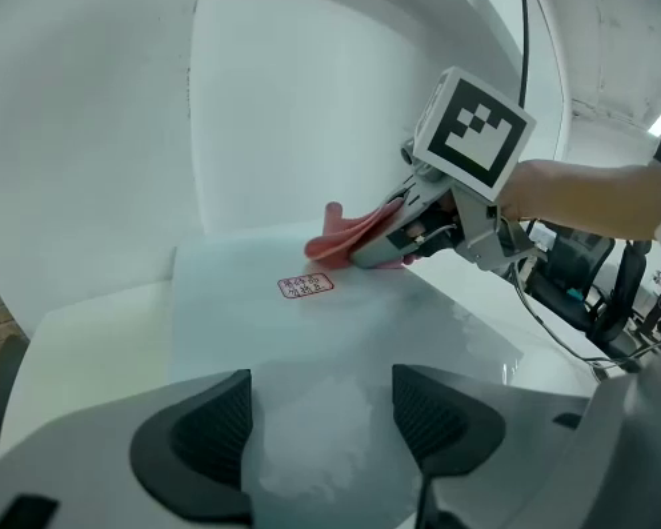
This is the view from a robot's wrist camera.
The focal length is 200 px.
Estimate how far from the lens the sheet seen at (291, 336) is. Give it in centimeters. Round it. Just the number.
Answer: 11
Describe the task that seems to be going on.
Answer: A hand-held gripper is wiping a surface with a cloth.
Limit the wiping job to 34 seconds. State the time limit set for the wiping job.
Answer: 34 seconds
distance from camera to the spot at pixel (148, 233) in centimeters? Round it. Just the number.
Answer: 21
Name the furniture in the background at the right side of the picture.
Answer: black office chairs
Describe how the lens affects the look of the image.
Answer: The wide-angle lens visibly bends the scene, especially toward the edges.
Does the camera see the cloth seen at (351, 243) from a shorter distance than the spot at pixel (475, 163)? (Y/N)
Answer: N.
